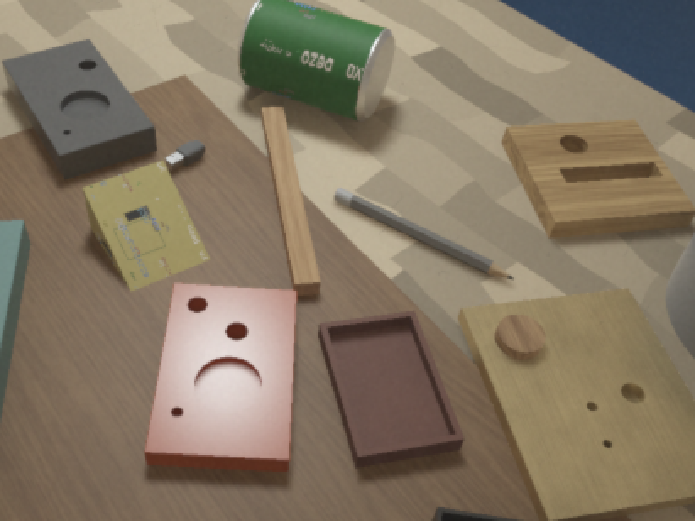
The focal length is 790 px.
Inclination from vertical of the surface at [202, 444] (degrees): 90
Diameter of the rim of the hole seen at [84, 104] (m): 0.04
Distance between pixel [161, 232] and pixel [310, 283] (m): 0.11
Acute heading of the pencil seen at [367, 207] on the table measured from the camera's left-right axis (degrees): 31
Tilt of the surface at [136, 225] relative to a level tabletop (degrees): 29
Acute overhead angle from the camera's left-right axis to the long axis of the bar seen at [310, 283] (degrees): 79
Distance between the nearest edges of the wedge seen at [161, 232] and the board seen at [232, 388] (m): 0.02
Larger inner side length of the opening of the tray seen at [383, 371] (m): 0.09
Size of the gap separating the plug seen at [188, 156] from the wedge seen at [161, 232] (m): 0.03
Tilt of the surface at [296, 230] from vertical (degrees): 90
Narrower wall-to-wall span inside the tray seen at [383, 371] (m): 0.05
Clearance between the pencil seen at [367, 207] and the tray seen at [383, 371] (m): 0.07
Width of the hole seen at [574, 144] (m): 0.02
